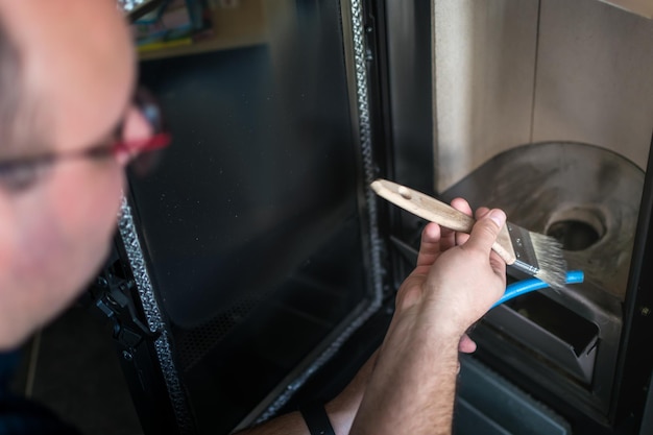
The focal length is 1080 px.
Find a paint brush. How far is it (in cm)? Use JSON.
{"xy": [507, 241], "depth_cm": 105.5}
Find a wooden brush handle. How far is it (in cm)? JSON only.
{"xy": [439, 214], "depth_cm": 103.9}
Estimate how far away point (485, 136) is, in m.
1.351
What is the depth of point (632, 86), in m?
1.208
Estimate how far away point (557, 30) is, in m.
1.243
